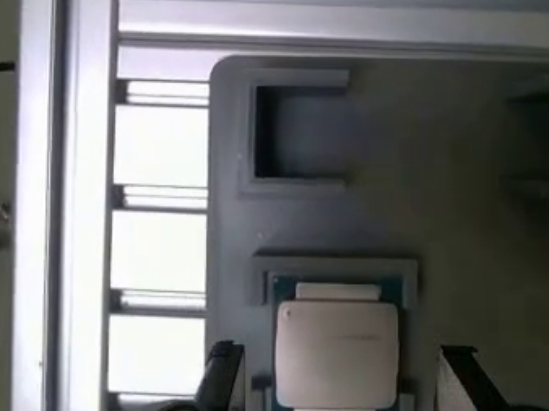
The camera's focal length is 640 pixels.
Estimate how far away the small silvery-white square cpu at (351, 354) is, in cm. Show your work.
Physical size ≈ 4.2 cm
Opposite edges: (275, 354), (397, 354)
Size in the image = 397 − 275 = 122 px
Distance = focal length × physical size ÷ size in the image = 640 × 4.2 ÷ 122 = 22.0 cm
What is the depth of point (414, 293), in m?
0.224
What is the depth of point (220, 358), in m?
0.148
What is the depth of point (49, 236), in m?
0.242
